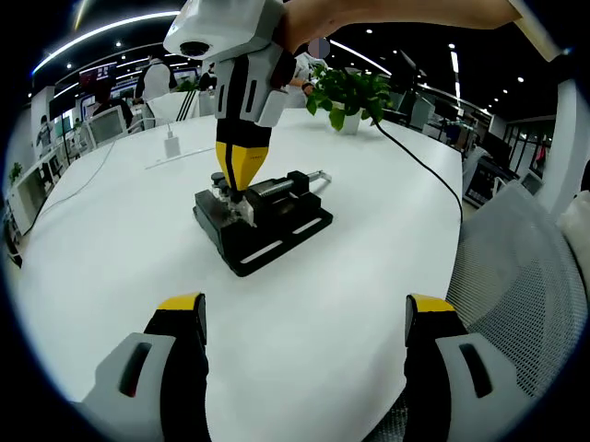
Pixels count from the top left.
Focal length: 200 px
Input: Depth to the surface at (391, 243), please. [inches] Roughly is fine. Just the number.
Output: 10
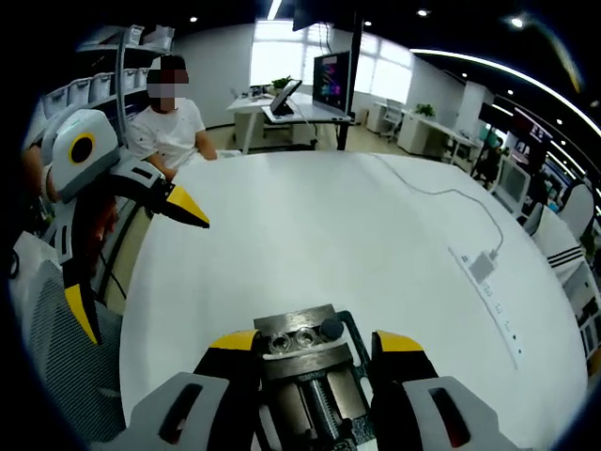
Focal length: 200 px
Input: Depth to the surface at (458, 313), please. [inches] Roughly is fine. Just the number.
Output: 9
